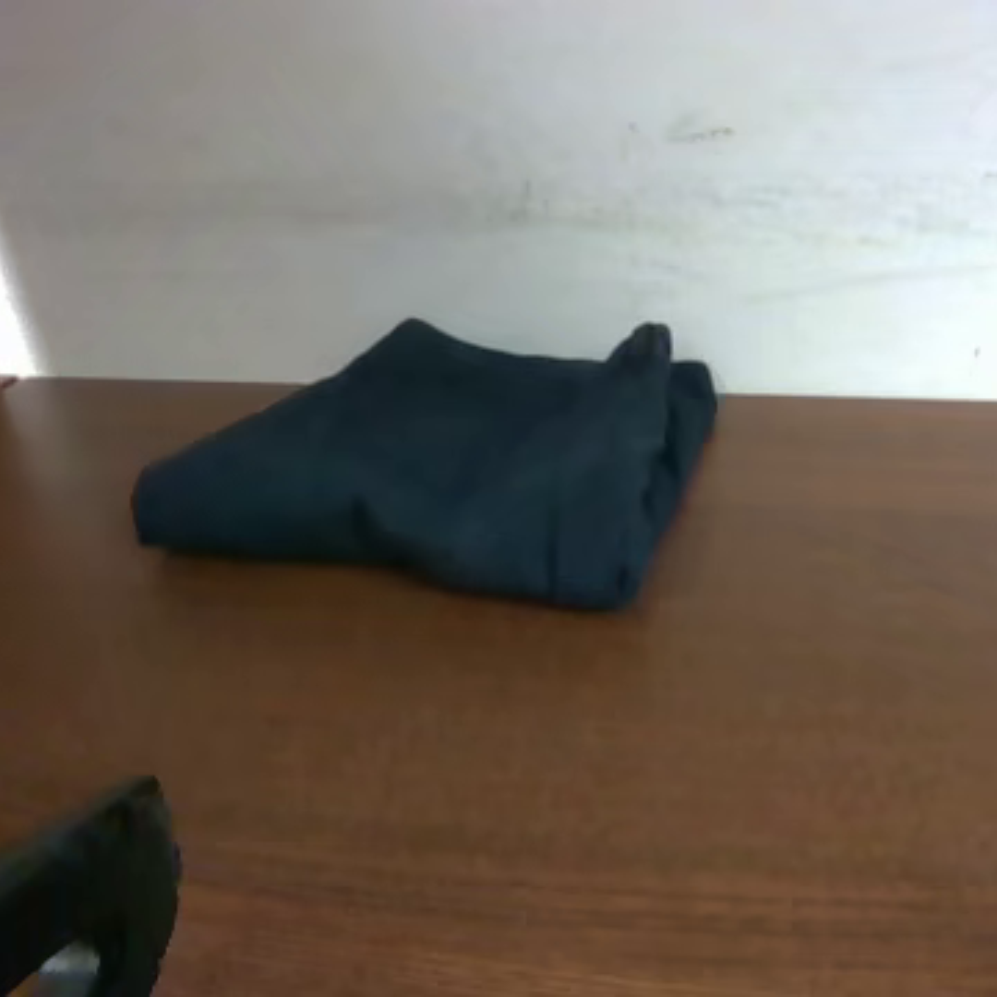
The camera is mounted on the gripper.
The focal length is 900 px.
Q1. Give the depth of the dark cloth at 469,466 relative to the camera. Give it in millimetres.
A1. roughly 476 millimeters

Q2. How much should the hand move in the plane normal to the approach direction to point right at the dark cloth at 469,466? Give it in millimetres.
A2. 78 millimeters to the left, 121 millimeters down

